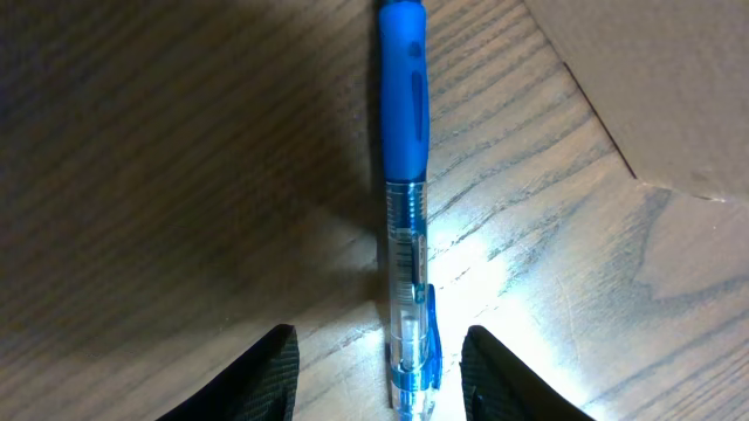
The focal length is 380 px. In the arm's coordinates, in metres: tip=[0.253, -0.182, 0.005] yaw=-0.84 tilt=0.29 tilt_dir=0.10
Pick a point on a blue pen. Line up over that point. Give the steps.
Blue pen: at (414, 335)
Spot straight below the gripper: (363, 313)
Error right in the picture ≈ 0.014 m
Error up in the picture ≈ -0.003 m
Picture right, in the arm's axes = (cos(yaw), sin(yaw)) = (cos(-0.84), sin(-0.84)) = (0.667, -0.745)
Picture up, in the arm's axes = (-sin(yaw), cos(yaw)) = (0.745, 0.667)
Move = error right × picture right + error up × picture up = 0.014 × (0.667, -0.745) + (-0.003) × (0.745, 0.667) = (0.007, -0.012) m
New position = tip + move = (0.253, -0.182) + (0.007, -0.012) = (0.260, -0.194) m
Distance to move = √(0.007² + (-0.012)²) = 0.014 m
Lined up before the move (within 0.02 m)? 0.014 < 0.02, so yes
